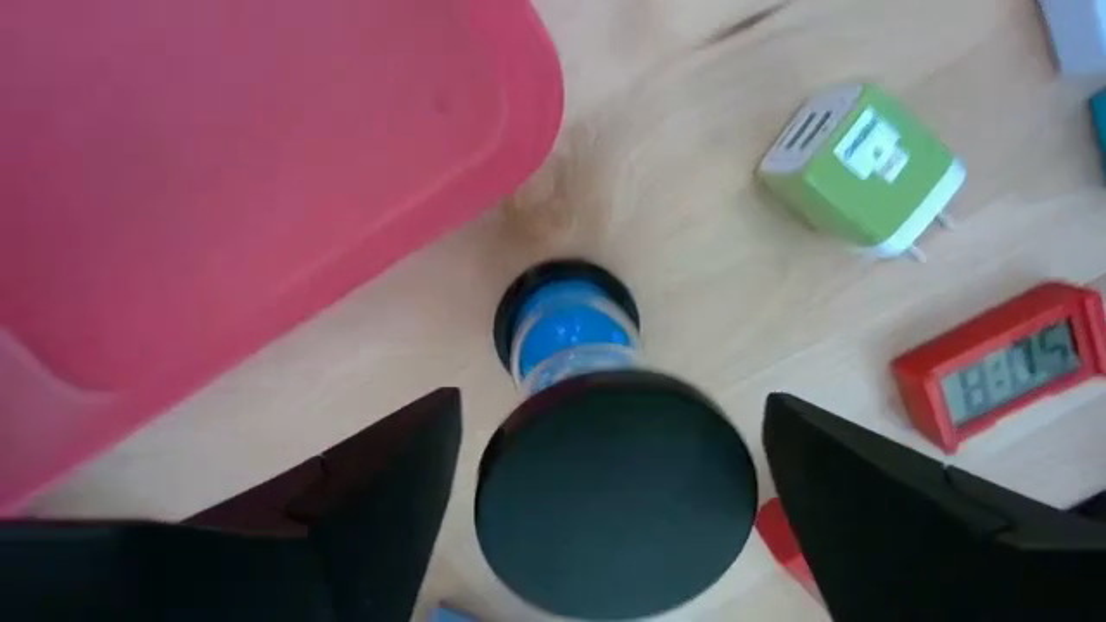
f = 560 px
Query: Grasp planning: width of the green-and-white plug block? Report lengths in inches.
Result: 1.9 inches
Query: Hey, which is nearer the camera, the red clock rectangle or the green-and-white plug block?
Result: The green-and-white plug block
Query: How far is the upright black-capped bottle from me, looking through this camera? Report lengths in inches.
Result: 3.3 inches
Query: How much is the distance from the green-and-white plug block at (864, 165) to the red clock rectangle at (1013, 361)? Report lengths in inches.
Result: 4.1 inches
